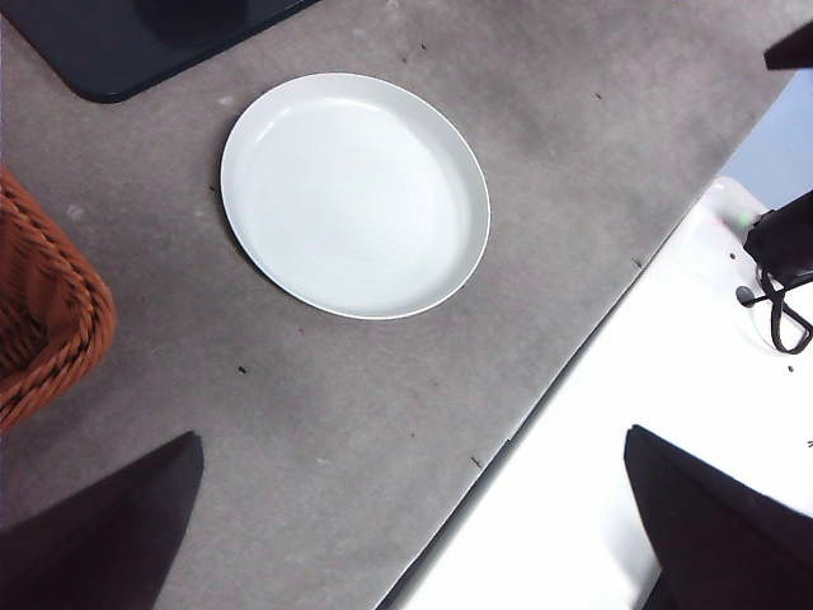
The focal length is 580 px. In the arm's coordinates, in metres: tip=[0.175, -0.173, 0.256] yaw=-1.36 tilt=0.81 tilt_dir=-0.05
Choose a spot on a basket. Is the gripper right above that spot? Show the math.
Basket: pixel (45, 313)
Spot straight below the gripper: (311, 521)
Offset right in the image ≈ -0.149 m
Offset up in the image ≈ 0.098 m
Image right, in the arm's axes = (cos(yaw), sin(yaw)) = (cos(-1.36), sin(-1.36)) = (0.209, -0.978)
Image up, in the arm's axes = (-sin(yaw), cos(yaw)) = (0.978, 0.209)
Move = offset right × image right + offset up × image up = -0.149 × (0.209, -0.978) + 0.098 × (0.978, 0.209) = (0.065, 0.166) m
Target = tip + move = (0.175, -0.173) + (0.065, 0.166) = (0.240, -0.007) m
Length of the move = √(0.065² + 0.166²) = 0.178 m
Lined up (within 0.02 m)? 0.178 ≥ 0.02, so no
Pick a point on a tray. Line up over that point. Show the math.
Tray: pixel (114, 45)
Spot straight below the gripper: (311, 521)
Offset right in the image ≈ -0.153 m
Offset up in the image ≈ 0.292 m
Image right, in the arm's axes = (cos(yaw), sin(yaw)) = (cos(-1.36), sin(-1.36)) = (0.209, -0.978)
Image up, in the arm's axes = (-sin(yaw), cos(yaw)) = (0.978, 0.209)
Move = offset right × image right + offset up × image up = -0.153 × (0.209, -0.978) + 0.292 × (0.978, 0.209) = (0.254, 0.211) m
Target = tip + move = (0.175, -0.173) + (0.254, 0.211) = (0.429, 0.038) m
Length of the move = √(0.254² + 0.211²) = 0.330 m
Lined up before moving (within 0.02 m)? 0.330 ≥ 0.02, so no
